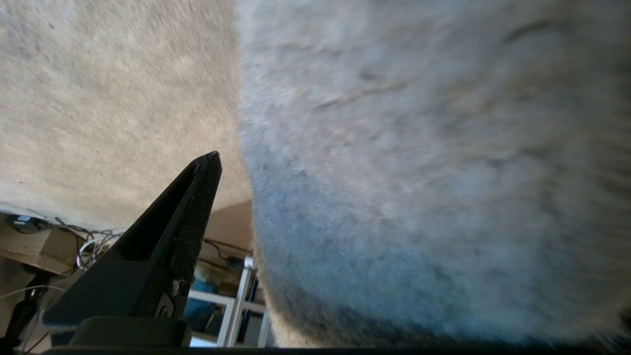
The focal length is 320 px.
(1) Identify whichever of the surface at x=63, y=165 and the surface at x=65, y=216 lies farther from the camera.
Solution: The surface at x=65, y=216
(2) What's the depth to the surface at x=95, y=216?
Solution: 0.88 meters
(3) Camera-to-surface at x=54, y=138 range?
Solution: 0.44 meters
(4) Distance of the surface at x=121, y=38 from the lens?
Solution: 0.25 meters
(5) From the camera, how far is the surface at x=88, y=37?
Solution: 0.26 meters
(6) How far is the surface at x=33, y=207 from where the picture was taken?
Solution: 0.90 meters
